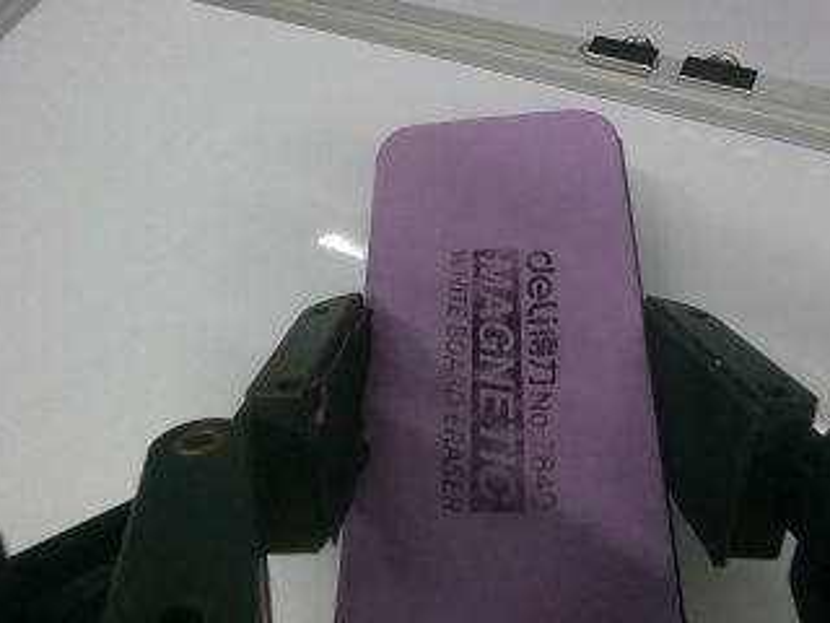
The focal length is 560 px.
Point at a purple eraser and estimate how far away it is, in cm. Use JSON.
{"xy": [509, 528], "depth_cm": 7.8}
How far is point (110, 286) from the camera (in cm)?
15.0
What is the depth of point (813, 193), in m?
0.13
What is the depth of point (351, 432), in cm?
8.3
